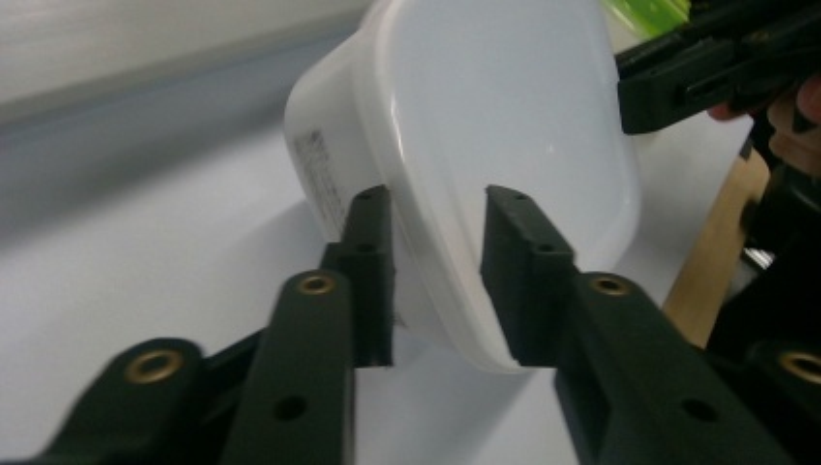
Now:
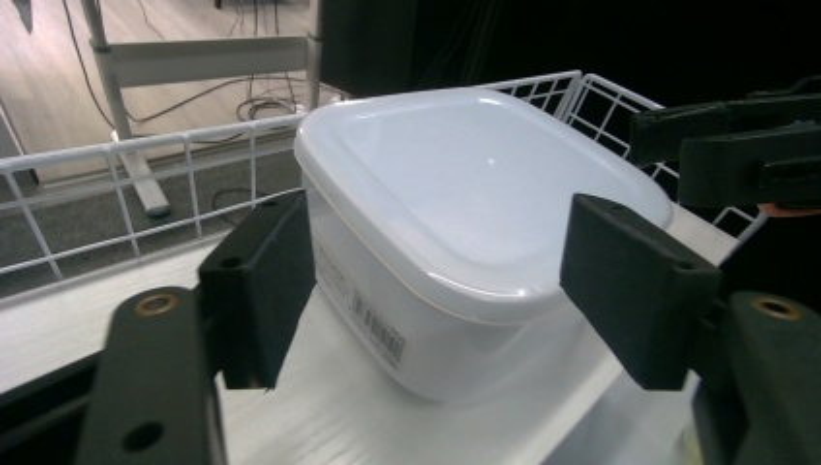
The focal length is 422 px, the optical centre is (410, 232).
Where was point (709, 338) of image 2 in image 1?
on the gripper
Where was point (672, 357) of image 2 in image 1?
on the gripper
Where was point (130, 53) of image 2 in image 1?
out of view
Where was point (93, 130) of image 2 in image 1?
out of view
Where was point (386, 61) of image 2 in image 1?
out of view
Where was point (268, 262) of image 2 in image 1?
on the gripper
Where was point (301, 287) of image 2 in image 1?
on the gripper
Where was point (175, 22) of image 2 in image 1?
out of view
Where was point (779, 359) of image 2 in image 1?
on the gripper
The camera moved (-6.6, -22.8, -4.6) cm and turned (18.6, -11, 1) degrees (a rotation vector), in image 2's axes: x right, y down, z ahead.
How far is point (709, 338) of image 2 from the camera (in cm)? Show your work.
Same point in image 1: it moves with the camera, so can't triangulate
Depth ~ 6.9 cm
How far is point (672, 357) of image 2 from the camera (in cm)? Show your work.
Same point in image 1: it moves with the camera, so can't triangulate
Depth ~ 7.4 cm
